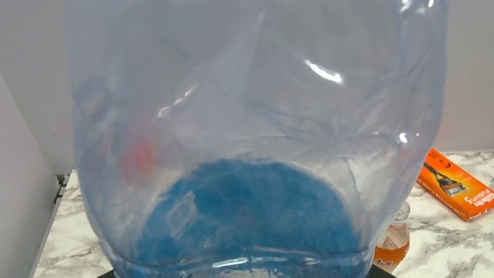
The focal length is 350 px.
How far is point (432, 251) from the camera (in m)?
0.61
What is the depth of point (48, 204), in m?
0.66
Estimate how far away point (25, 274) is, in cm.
54.2
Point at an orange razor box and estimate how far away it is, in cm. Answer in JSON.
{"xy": [467, 196], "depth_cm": 68.2}
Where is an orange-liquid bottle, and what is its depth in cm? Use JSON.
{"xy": [392, 246], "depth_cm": 39.1}
